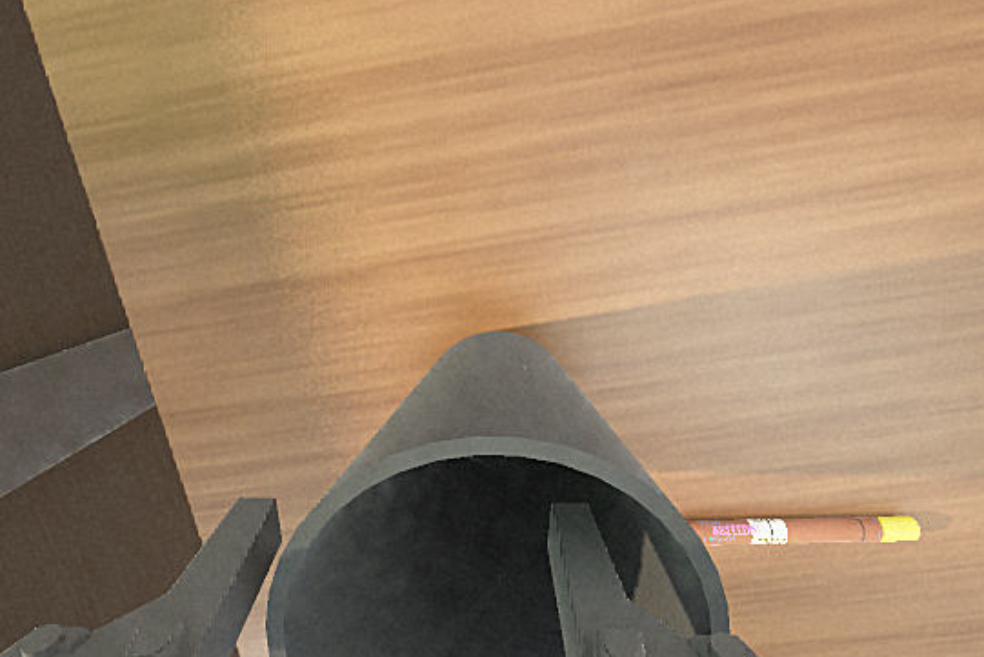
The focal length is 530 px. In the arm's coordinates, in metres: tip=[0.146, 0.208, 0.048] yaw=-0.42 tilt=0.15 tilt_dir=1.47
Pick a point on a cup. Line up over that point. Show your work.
Cup: at (466, 576)
Going straight down, the gripper lands at: (451, 381)
Gap right in the image ≈ 0.009 m
Gap up in the image ≈ -0.038 m
Image right, in the arm's axes = (cos(yaw), sin(yaw)) = (cos(-0.42), sin(-0.42)) = (0.913, -0.408)
Image up, in the arm's axes = (-sin(yaw), cos(yaw)) = (0.408, 0.913)
Move = gap right × image right + gap up × image up = 0.009 × (0.913, -0.408) + (-0.038) × (0.408, 0.913) = (-0.007, -0.038) m
Target = tip + move = (0.146, 0.208) + (-0.007, -0.038) = (0.139, 0.170) m
Distance to move = √((-0.007)² + (-0.038)²) = 0.039 m
Lined up already (within 0.02 m)? 0.039 ≥ 0.02, so no
